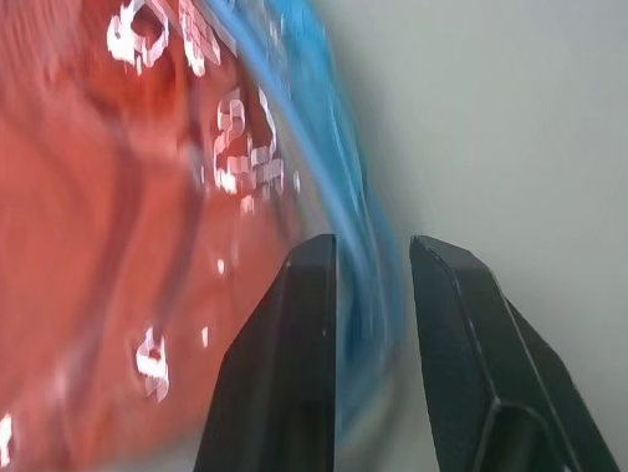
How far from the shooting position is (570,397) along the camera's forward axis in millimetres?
61

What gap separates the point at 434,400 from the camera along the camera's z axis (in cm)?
8.0

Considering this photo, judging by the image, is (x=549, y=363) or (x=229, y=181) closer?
(x=549, y=363)

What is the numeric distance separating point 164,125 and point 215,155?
0.076 ft

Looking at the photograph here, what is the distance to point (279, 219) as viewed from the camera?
123 millimetres

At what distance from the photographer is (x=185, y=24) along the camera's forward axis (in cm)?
14.5

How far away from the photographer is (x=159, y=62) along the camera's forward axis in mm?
151

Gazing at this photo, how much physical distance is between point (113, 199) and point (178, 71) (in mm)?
44

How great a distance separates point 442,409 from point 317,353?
1.04 inches

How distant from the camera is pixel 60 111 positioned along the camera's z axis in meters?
0.170

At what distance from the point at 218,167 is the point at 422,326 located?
75 millimetres

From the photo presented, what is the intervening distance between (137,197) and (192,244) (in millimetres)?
26

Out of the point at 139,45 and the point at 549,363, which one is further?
the point at 139,45

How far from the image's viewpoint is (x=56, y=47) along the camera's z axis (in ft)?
0.566

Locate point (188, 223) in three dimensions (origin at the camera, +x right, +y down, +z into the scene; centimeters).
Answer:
(-3.6, -0.4, 14.3)

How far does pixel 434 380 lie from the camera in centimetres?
8.1

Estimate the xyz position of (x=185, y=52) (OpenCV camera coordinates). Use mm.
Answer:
(-38, -54, 145)

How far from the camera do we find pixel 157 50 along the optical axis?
0.152 m

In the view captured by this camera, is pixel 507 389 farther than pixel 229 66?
No

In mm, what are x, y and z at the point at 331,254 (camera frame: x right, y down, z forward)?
(3, 3, 80)

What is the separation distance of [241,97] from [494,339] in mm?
96
